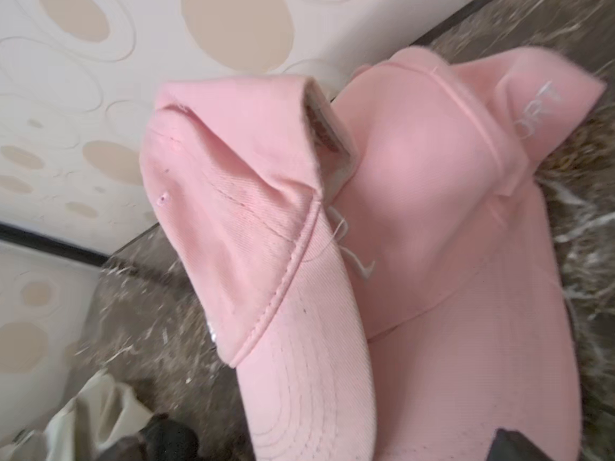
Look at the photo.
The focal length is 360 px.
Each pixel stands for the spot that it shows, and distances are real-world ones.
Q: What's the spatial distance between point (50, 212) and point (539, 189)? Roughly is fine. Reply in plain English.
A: I get 863 mm.
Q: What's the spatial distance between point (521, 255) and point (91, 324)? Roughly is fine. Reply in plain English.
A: I get 849 mm.
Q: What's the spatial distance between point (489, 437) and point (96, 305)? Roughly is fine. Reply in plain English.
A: I get 856 mm.
